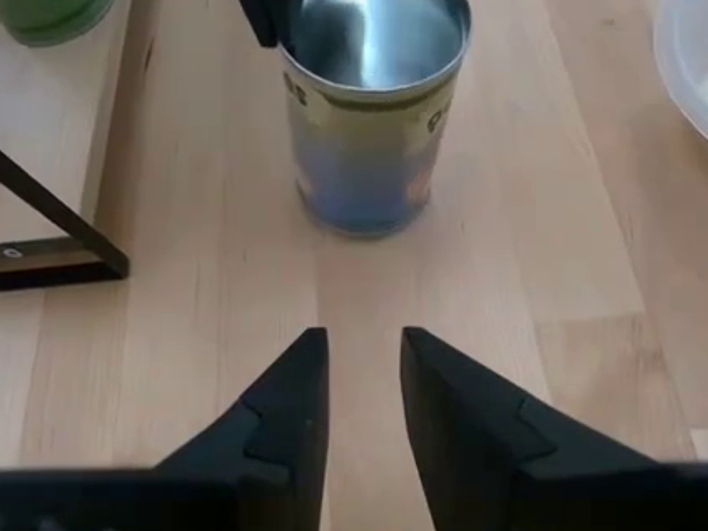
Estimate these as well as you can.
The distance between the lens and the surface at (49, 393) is 24.7 cm.
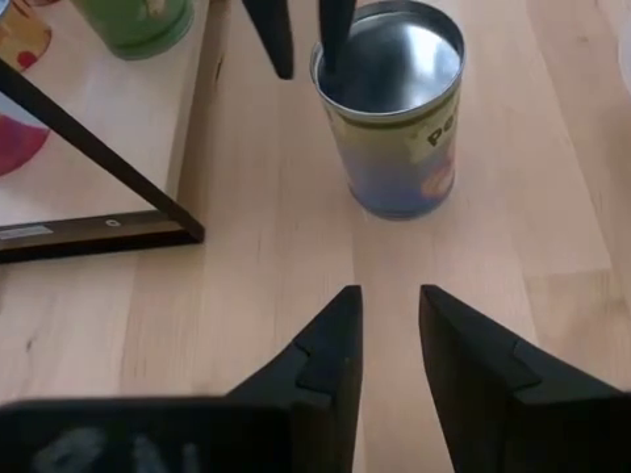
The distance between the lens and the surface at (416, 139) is 18.9 cm.
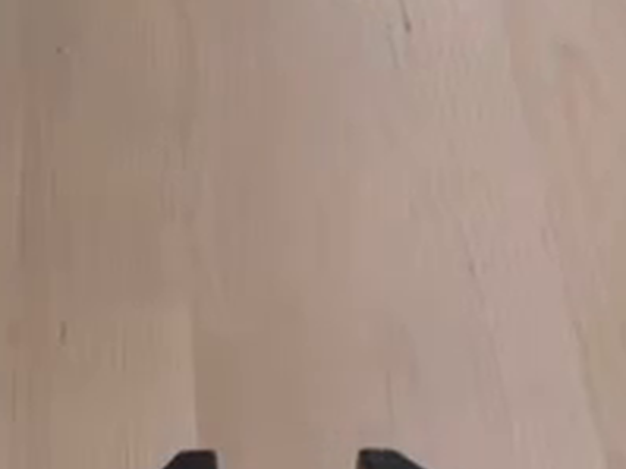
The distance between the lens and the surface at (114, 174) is 28.7 cm.
